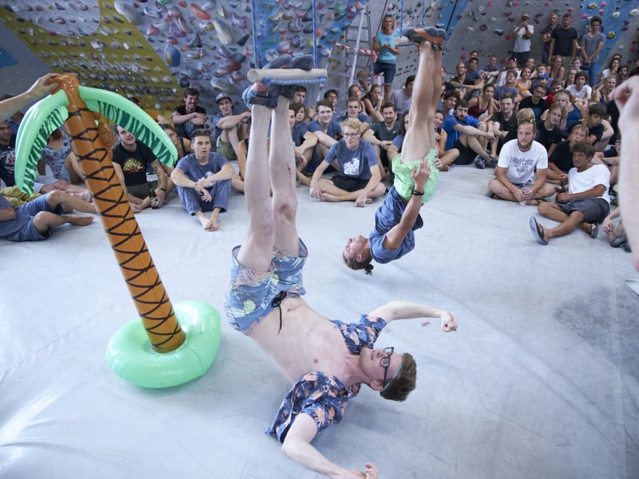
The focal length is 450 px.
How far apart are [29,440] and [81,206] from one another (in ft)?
8.29

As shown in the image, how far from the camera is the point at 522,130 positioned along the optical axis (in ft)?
14.8

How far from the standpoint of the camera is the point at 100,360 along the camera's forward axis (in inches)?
102

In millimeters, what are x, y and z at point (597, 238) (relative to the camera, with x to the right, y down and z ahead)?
(2490, -6, 3972)

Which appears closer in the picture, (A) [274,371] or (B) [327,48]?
(A) [274,371]

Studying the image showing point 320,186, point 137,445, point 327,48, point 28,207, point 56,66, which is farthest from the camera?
point 56,66

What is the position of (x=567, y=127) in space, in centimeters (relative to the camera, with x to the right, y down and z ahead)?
(359, -162, 643)

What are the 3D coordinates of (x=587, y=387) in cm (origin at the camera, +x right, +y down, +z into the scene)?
(144, 79, 238)

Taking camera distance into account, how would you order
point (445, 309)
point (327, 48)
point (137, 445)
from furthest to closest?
point (327, 48), point (445, 309), point (137, 445)

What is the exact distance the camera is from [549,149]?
548 cm

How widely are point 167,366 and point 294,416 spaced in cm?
76

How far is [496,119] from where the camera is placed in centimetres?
604

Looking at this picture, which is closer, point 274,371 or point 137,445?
point 137,445

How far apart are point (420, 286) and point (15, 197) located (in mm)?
3680

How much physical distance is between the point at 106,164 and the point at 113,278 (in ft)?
5.13

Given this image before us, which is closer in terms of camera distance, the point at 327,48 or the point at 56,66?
the point at 327,48

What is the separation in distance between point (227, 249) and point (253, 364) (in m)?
1.44

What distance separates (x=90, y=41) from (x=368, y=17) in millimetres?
3906

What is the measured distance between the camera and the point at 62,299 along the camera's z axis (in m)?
3.12

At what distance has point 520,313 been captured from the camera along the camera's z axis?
9.80 ft

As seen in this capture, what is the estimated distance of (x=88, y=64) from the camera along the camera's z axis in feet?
22.5

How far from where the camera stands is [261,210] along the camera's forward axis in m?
2.02

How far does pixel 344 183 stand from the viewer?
4.89 meters
